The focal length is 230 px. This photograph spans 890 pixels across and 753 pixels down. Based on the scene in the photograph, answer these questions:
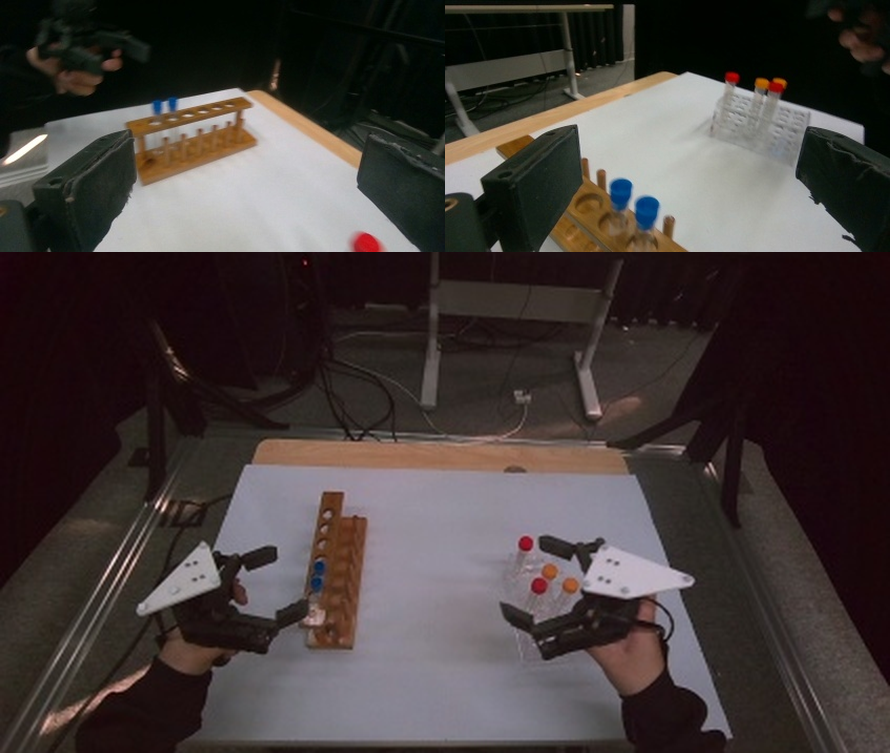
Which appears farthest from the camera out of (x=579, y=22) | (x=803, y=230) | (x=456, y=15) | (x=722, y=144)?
(x=579, y=22)

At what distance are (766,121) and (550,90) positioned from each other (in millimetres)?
2073

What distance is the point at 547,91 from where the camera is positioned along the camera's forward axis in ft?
6.511

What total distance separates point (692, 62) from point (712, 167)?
117.3 cm

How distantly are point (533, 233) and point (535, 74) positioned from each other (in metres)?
1.893

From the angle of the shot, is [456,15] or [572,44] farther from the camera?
[572,44]

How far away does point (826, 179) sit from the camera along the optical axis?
74 millimetres

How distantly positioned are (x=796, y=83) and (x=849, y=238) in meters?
0.844

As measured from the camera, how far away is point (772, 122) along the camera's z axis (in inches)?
14.85

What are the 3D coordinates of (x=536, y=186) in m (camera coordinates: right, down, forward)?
(-0.035, 0.016, 0.061)

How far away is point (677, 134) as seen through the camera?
447mm

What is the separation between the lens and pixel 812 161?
0.079 m

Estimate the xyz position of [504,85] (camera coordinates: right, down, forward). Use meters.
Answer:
(-1.417, -0.355, 1.963)

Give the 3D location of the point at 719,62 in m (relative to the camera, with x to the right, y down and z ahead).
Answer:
(0.291, -0.358, 1.276)

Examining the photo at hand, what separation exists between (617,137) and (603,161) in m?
0.069

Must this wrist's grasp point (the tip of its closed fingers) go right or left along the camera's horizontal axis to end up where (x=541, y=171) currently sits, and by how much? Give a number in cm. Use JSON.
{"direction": "left", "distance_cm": 4.5}

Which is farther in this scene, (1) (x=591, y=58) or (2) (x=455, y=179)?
(1) (x=591, y=58)

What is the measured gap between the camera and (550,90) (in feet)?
6.573

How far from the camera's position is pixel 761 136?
39.8 cm

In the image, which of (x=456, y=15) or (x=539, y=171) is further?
(x=456, y=15)

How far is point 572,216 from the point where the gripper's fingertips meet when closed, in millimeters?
125

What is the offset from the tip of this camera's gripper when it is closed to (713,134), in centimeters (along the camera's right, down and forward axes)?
(7.9, 0.9, 33.0)

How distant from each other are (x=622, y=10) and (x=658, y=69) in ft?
4.054

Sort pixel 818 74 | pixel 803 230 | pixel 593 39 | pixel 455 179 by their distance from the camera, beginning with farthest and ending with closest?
pixel 593 39, pixel 818 74, pixel 455 179, pixel 803 230

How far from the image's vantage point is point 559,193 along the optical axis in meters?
0.072

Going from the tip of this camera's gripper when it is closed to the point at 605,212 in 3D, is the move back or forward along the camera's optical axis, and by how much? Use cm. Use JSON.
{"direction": "forward", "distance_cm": 7.1}

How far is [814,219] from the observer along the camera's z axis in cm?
29.7
